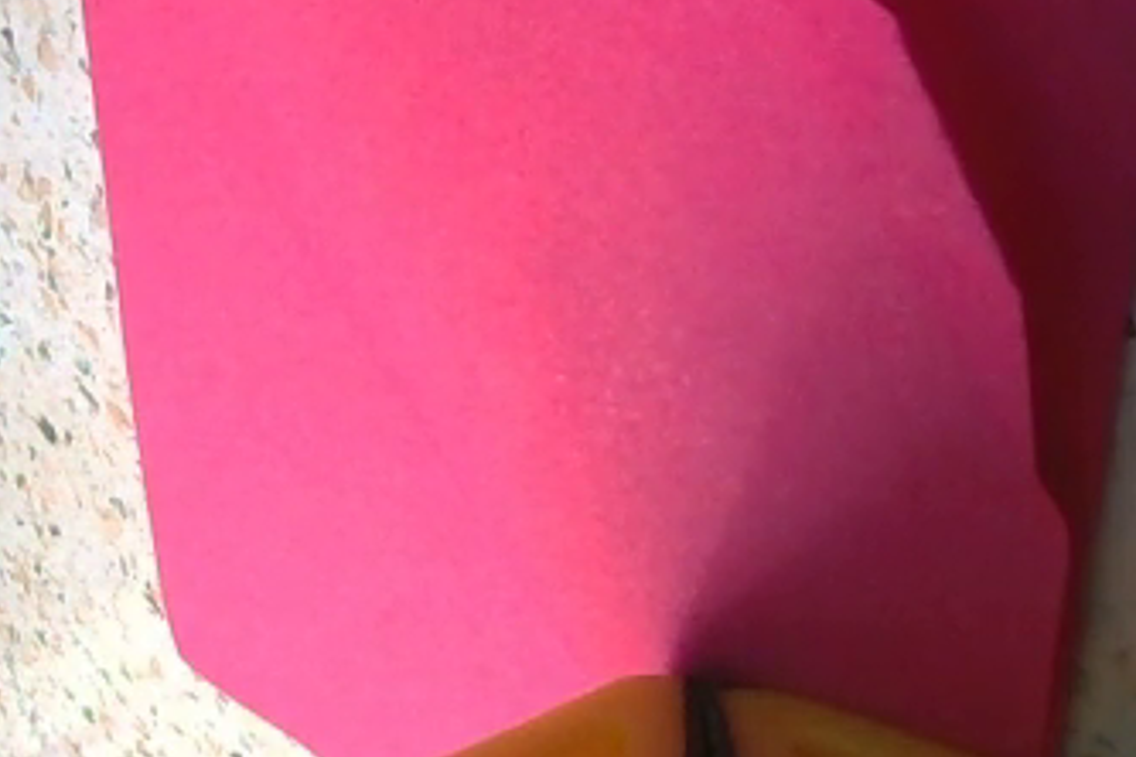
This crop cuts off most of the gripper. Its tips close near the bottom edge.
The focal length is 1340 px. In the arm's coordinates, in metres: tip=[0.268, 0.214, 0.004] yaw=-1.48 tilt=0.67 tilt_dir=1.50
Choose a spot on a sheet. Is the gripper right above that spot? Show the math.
Sheet: at (625, 376)
Where the gripper would land: (722, 744)
Gap right in the picture ≈ -0.008 m
Gap up in the picture ≈ 0.027 m
Picture right, in the arm's axes = (cos(yaw), sin(yaw)) = (cos(-1.48), sin(-1.48)) = (0.091, -0.996)
Picture up, in the arm's axes = (-sin(yaw), cos(yaw)) = (0.996, 0.091)
Move = gap right · picture right + gap up · picture up = -0.008 · (0.091, -0.996) + 0.027 · (0.996, 0.091) = (0.026, 0.010) m
New position = tip + move = (0.268, 0.214) + (0.026, 0.010) = (0.294, 0.224) m
Distance to move = √(0.026² + 0.010²) = 0.028 m
Lined up (within 0.02 m)? 0.028 ≥ 0.02, so no
